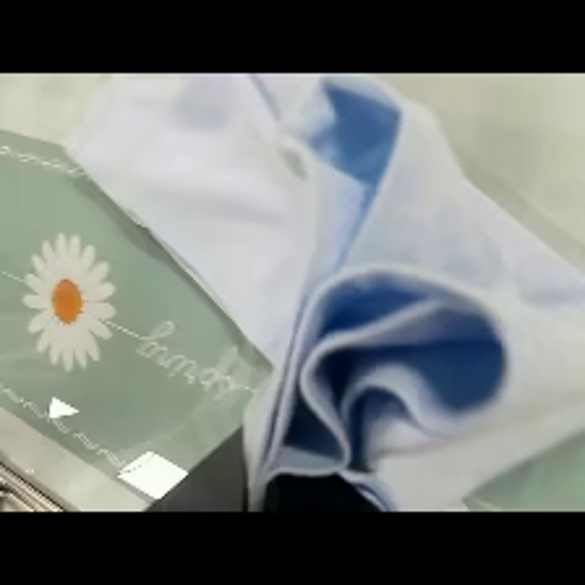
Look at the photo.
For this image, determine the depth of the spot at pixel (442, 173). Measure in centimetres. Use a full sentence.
From where the picture was taken, the spot at pixel (442, 173) is about 35.4 cm away.
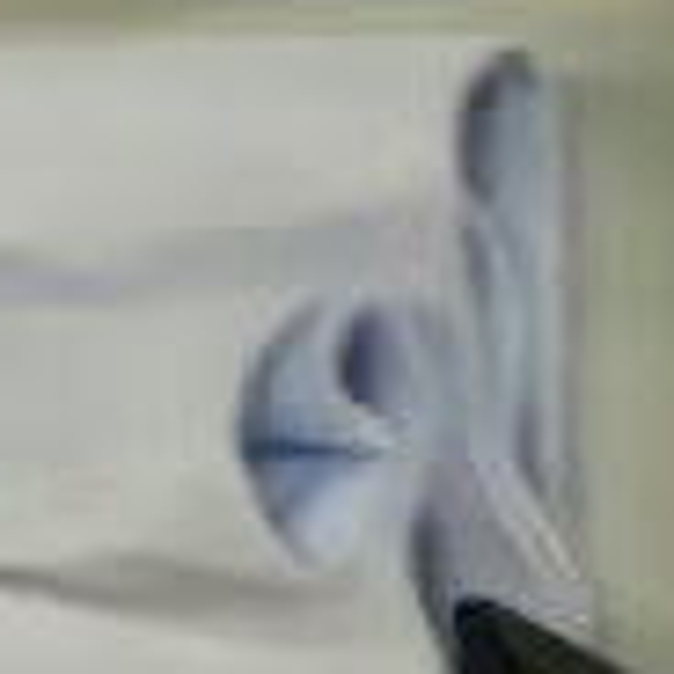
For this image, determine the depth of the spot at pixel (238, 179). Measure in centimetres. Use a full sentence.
From where the picture was taken, the spot at pixel (238, 179) is about 22.9 cm away.
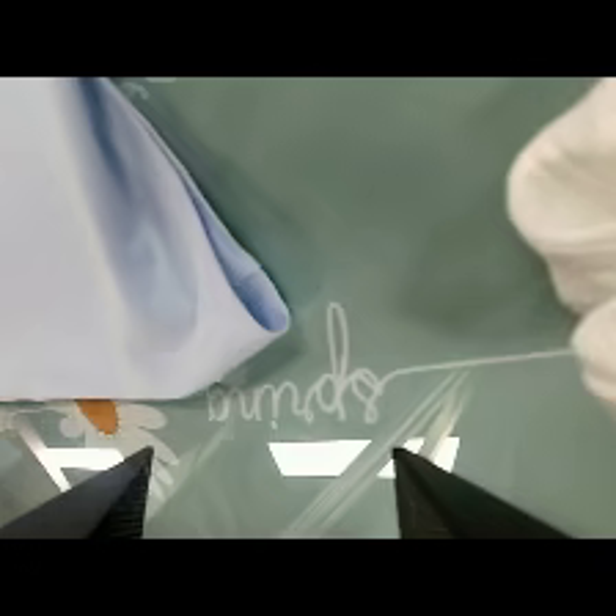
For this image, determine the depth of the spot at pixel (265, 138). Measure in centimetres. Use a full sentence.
From where the picture was taken, the spot at pixel (265, 138) is about 20.1 cm away.
